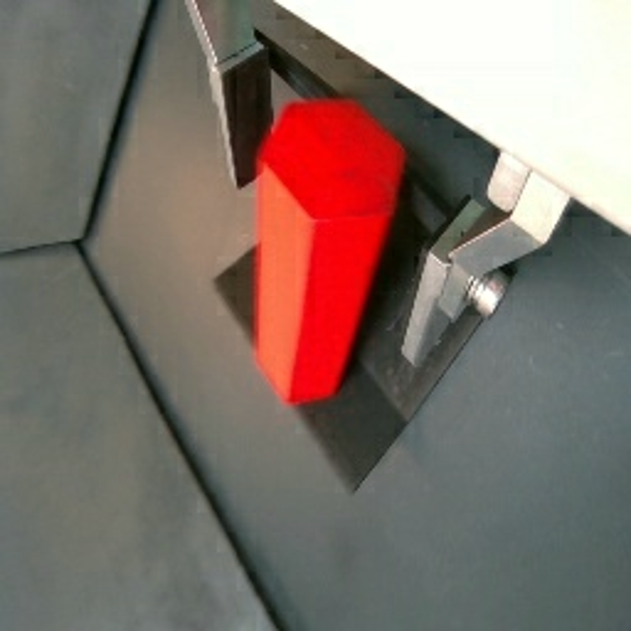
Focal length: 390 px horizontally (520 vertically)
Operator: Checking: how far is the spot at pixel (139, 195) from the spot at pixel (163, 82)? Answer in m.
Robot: About 0.071 meters
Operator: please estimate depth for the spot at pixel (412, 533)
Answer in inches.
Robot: About 8.3 inches
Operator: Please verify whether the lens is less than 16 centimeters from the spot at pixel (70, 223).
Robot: No
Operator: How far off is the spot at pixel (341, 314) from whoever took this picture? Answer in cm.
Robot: About 15.2 centimeters
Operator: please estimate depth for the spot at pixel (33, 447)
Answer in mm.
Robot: About 300 millimeters
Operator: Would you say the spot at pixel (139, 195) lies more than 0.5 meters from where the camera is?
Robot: No
